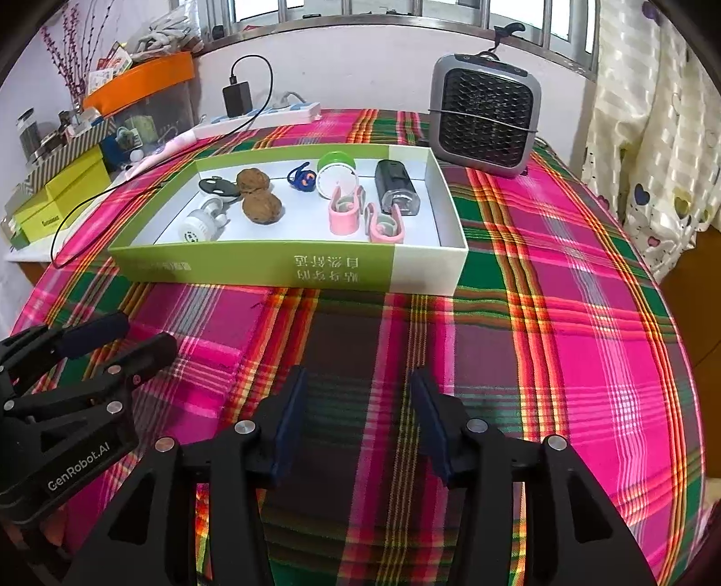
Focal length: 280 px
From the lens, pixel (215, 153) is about 339 mm away.
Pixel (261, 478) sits 60 mm from the camera.
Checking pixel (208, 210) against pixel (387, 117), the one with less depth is pixel (208, 210).
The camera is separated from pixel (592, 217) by 235 mm.
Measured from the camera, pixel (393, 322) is 146 mm away.
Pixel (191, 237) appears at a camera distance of 174 mm.
